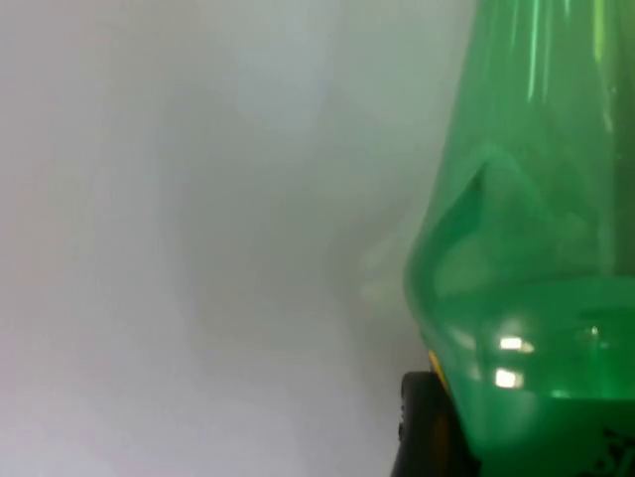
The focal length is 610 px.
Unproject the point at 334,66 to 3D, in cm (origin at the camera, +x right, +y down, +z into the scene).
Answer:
(0.3, -3.7, 12.2)

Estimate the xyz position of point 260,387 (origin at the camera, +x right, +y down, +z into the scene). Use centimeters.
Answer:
(-1.3, 2.9, 12.8)

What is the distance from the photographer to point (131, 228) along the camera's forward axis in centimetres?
12.0

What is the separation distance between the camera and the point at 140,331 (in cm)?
12.3

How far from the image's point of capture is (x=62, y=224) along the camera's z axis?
0.388 ft

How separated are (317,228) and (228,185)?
2.0 centimetres

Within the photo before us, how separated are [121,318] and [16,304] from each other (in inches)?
0.77

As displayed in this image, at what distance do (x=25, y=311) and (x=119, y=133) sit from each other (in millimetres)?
39

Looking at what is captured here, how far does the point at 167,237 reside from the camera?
0.399 feet

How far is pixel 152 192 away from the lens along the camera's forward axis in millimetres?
120

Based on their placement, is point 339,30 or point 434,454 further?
point 339,30

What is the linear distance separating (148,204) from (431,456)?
71 mm

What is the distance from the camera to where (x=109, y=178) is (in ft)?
0.388

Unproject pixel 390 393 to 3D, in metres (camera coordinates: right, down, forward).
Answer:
(0.015, 0.031, 0.130)

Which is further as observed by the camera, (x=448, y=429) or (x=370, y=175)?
(x=370, y=175)

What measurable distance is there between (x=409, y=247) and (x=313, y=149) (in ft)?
0.097

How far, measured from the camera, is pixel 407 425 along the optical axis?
0.094m

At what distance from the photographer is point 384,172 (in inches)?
4.99

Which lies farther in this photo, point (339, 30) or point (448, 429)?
point (339, 30)

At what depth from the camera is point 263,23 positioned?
0.390 ft

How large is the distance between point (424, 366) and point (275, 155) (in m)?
0.055
